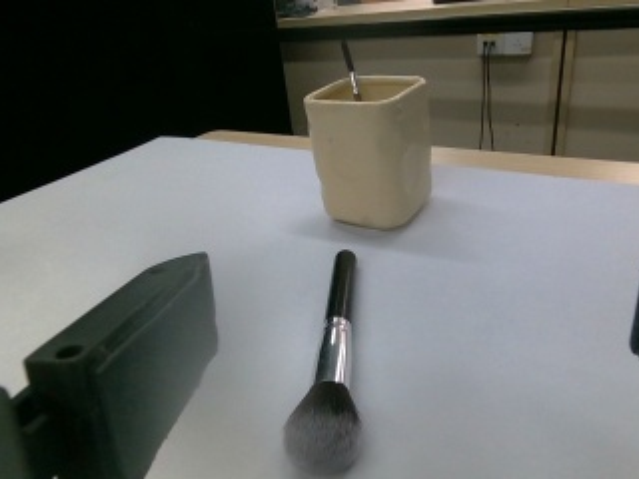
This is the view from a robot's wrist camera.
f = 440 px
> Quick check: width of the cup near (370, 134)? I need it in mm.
96 millimeters
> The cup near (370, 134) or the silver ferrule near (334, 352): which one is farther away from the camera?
The cup
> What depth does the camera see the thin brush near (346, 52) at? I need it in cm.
37.9 centimeters
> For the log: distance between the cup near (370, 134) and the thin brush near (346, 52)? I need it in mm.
111 millimeters
